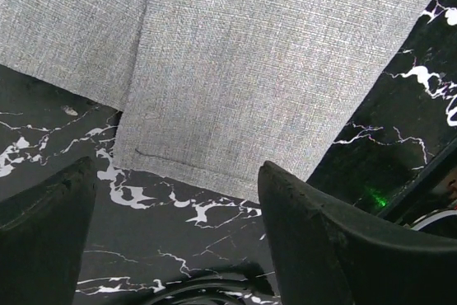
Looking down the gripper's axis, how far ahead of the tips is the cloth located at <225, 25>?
Approx. 1.9 in.
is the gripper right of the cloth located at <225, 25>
No.
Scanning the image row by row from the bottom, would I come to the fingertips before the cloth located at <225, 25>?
Yes.
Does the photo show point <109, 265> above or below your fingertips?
Below.
